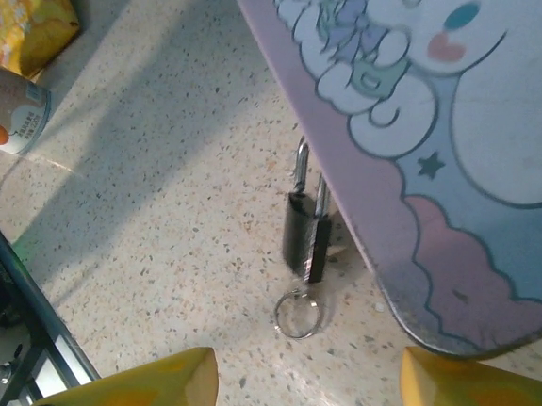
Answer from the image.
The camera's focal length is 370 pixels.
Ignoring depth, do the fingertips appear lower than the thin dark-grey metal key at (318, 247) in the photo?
yes
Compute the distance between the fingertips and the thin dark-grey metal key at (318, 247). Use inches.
2.3 in
